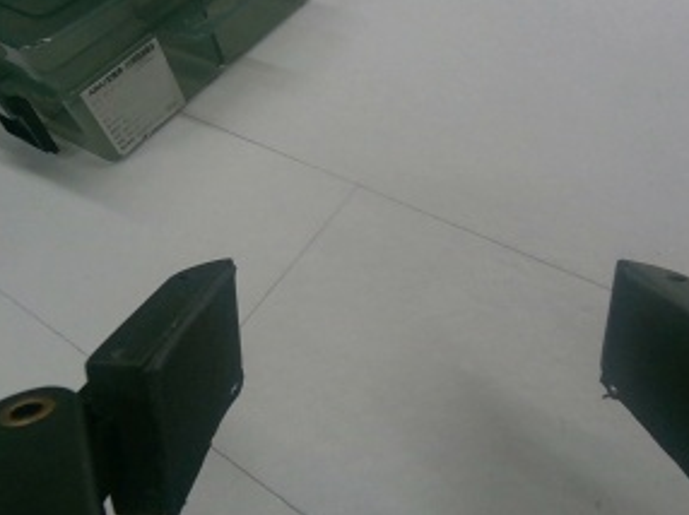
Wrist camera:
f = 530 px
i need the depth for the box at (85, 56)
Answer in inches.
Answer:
The depth is 6.7 inches.
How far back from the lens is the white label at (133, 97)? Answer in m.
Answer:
0.187 meters.
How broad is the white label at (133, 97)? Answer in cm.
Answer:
Somewhere near 3.2 centimeters.
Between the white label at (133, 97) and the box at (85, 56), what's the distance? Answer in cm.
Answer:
About 2.1 centimeters.
